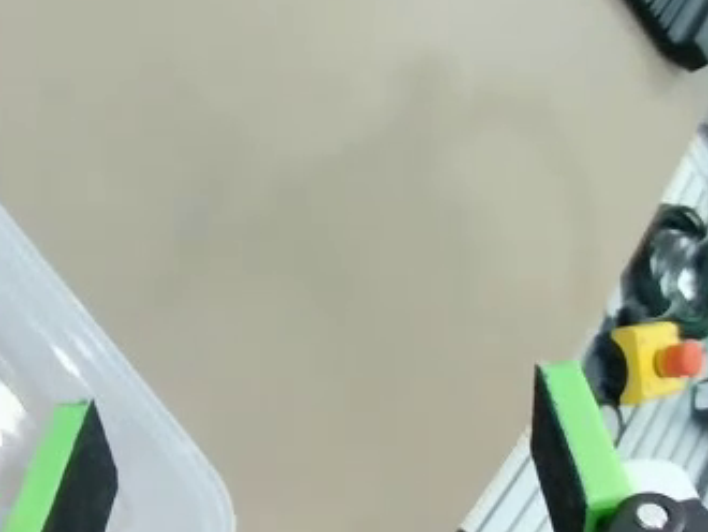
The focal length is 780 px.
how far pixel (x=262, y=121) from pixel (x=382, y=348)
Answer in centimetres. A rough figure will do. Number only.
16
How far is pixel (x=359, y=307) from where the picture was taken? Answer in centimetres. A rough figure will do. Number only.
49
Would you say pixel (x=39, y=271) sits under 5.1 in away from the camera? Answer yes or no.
No.
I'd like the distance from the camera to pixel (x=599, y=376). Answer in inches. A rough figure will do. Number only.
31
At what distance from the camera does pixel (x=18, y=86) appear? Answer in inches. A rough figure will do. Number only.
16
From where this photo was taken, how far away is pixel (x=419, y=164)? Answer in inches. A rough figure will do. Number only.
21
